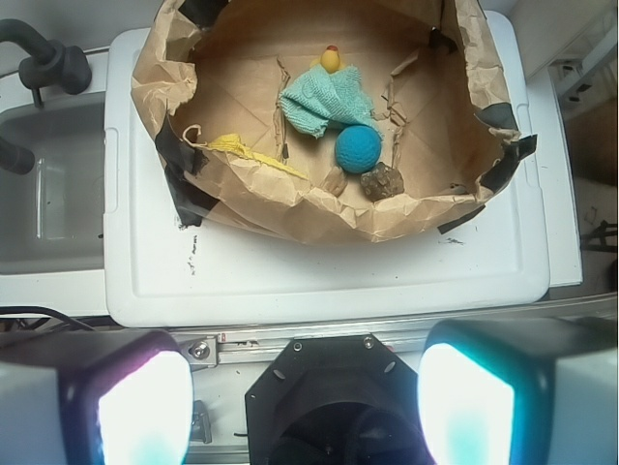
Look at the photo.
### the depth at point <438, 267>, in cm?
28.6 centimetres

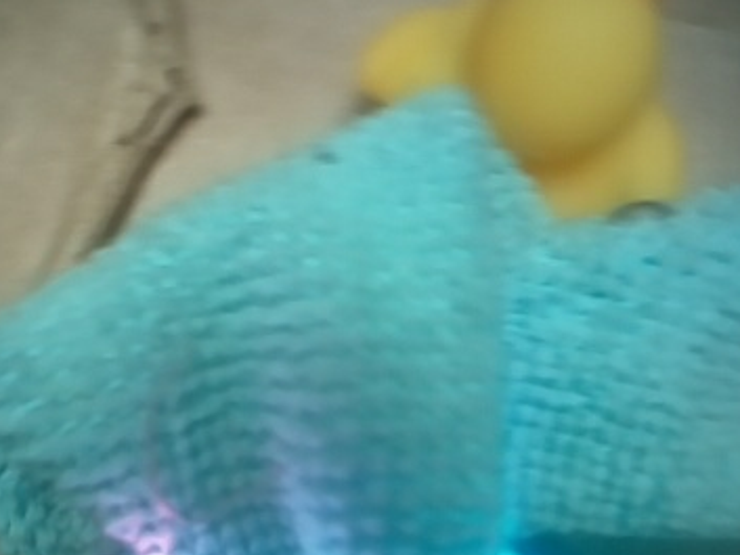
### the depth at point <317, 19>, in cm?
8.7 centimetres

